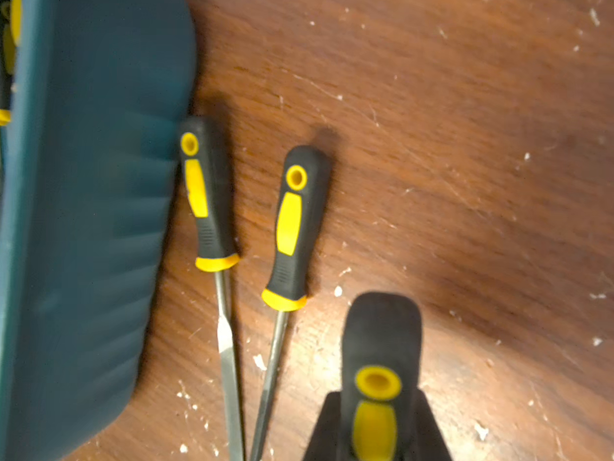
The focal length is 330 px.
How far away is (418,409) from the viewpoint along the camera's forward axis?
80 mm

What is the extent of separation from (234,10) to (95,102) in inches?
2.92

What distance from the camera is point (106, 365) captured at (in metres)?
0.16

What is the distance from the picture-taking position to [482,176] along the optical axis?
0.364ft

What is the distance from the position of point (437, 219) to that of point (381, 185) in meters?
0.03

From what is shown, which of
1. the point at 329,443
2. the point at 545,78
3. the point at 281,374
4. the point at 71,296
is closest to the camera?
the point at 329,443

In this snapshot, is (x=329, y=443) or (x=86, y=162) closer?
(x=329, y=443)

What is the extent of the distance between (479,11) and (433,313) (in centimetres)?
10.4

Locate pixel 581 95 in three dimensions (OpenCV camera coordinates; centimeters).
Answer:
(9.0, -4.2, 9.6)

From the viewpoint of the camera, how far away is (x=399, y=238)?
0.13 m

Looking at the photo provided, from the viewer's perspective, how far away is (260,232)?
15.5 centimetres

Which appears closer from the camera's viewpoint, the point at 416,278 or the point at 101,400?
the point at 416,278

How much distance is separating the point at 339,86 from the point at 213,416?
0.16 m

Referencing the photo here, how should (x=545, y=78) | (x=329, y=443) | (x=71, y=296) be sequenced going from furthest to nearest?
(x=71, y=296), (x=545, y=78), (x=329, y=443)

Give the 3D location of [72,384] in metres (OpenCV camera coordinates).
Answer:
(-0.092, 0.057, 0.149)

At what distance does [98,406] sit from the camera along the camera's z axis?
0.553 ft

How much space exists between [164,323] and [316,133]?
0.12 meters

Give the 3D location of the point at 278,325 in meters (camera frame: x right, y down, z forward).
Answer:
(-0.011, 0.038, 0.148)

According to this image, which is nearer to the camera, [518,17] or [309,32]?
[518,17]

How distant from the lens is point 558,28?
0.320 ft

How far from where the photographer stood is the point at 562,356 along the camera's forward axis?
104mm

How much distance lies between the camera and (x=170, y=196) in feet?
0.53

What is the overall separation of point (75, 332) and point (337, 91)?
0.13 meters
